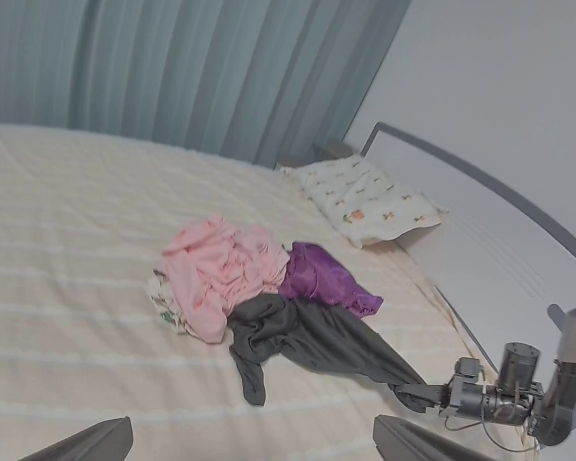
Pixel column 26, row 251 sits 34.4 cm from the camera.
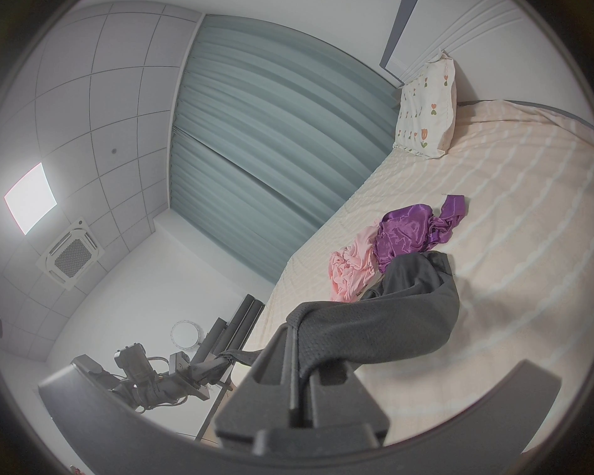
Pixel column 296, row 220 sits 204.4 cm from the camera.
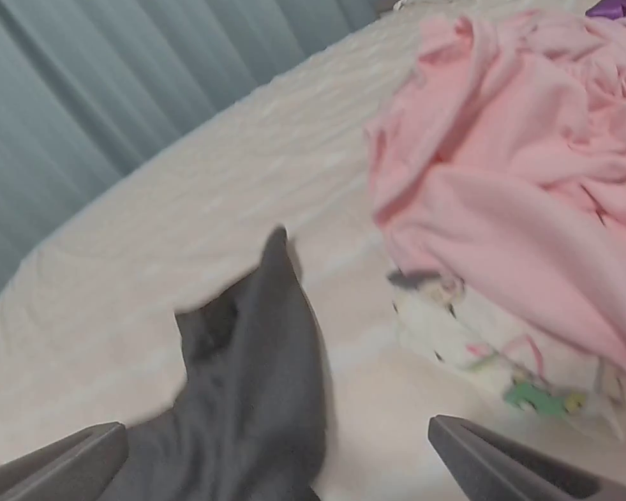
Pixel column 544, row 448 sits 11.0 cm from the camera.
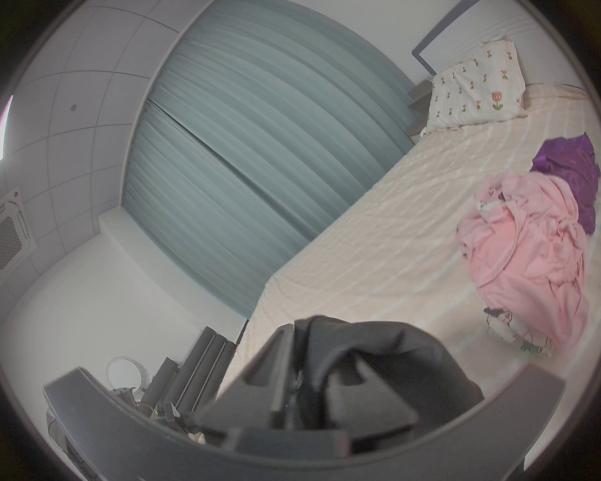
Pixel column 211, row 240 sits 175.2 cm from the camera.
